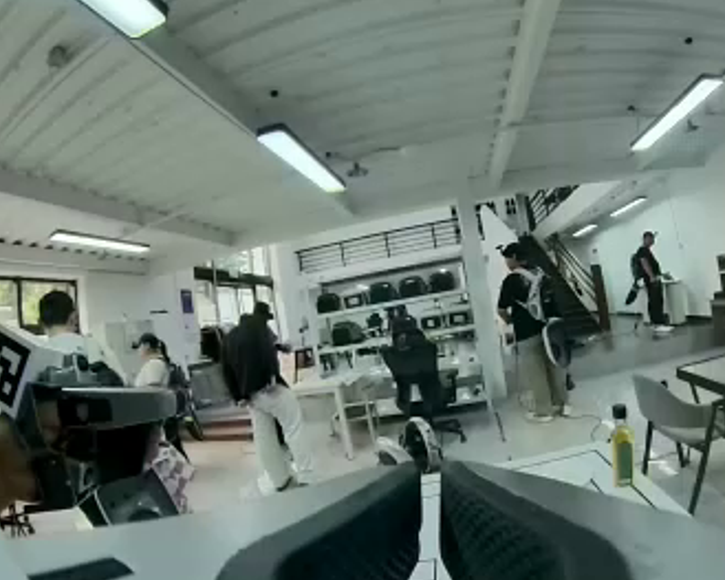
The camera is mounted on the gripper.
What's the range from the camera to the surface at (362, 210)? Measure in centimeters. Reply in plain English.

The surface at (362, 210) is at a depth of 455.8 cm.

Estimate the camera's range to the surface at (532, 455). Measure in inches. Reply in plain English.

Seen from the camera, the surface at (532, 455) lies at a depth of 91.0 in.

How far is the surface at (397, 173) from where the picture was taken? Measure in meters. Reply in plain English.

Seen from the camera, the surface at (397, 173) lies at a depth of 3.884 m.

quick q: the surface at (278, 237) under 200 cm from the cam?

No.

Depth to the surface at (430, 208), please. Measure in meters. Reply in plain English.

The range from the camera to the surface at (430, 208) is 4.439 m.

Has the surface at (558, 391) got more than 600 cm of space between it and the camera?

No.

